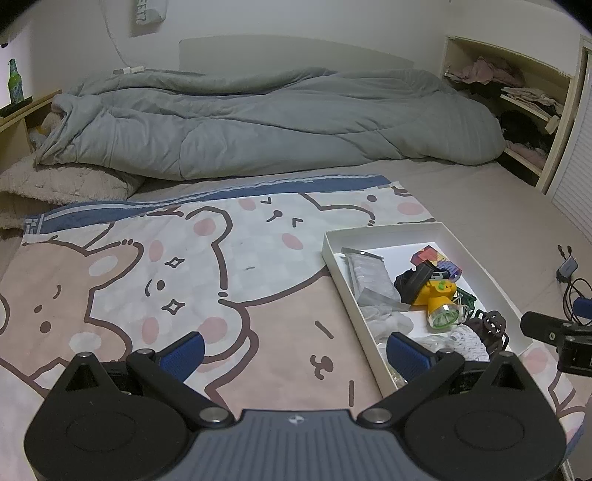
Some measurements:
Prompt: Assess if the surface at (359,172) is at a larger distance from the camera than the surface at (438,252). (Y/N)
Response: Y

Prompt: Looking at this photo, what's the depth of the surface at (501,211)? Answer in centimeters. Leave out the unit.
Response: 71.0

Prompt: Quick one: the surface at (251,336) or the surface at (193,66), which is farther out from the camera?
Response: surface at (193,66)

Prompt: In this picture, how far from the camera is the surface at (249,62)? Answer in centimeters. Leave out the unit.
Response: 92.4

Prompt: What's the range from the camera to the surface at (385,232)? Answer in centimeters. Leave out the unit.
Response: 50.3

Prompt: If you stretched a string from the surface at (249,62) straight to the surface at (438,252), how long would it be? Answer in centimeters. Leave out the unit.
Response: 106.1

